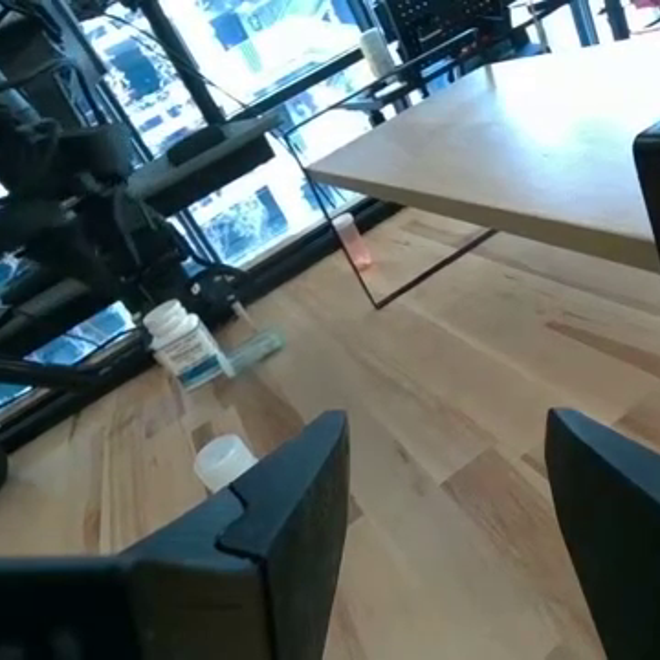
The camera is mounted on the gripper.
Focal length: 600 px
> How far is the white cap at (228, 459) beyond where the jaws currently end, along the gripper axis, in cm? Leave out the unit.
20.5
> Is the white cap at (228, 459) leftwards compared to the claw? Answer yes or no.
Yes.
